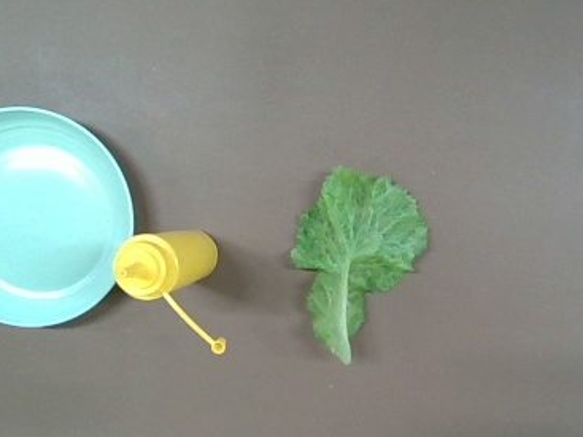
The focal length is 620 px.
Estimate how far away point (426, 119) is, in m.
0.561
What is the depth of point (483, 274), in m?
0.576
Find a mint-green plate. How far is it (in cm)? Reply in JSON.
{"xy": [23, 205], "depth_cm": 56.8}
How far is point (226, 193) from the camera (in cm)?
57.1
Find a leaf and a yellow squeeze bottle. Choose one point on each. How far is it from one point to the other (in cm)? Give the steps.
Leaf: at (361, 234), depth ≈ 55.4 cm
Yellow squeeze bottle: at (156, 264), depth ≈ 42.6 cm
Difference across the image ≈ 14.9 cm
Depth difference = 55.4 − 42.6 = 12.8 cm
Total distance = √(difference across the image² + depth difference²) = √(14.9² + 12.8²) = 19.6 cm
